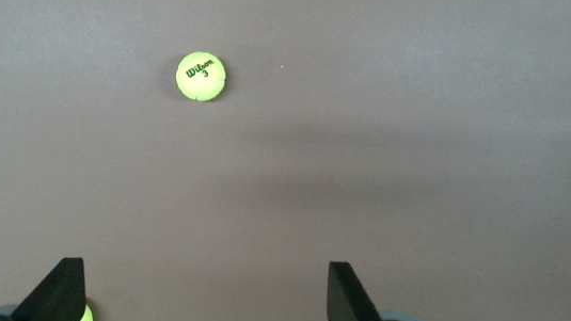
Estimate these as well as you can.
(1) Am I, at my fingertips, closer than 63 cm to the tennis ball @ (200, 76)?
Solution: yes
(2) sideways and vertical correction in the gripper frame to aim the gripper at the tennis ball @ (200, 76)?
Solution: left: 3.5 cm, then up: 9.7 cm
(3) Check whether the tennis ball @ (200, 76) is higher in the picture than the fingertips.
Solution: yes
